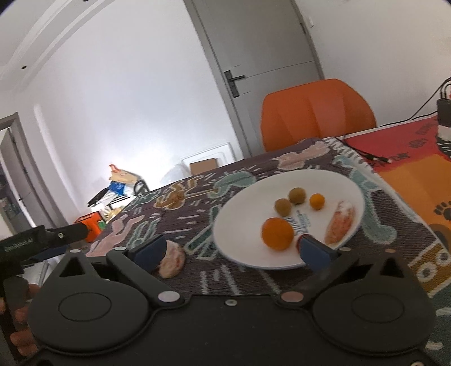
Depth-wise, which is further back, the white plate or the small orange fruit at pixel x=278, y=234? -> Of the white plate and the small orange fruit at pixel x=278, y=234, the more remote from the camera is the white plate.
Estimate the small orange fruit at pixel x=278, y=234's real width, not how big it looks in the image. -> The true width of the small orange fruit at pixel x=278, y=234 is 1.6 in.
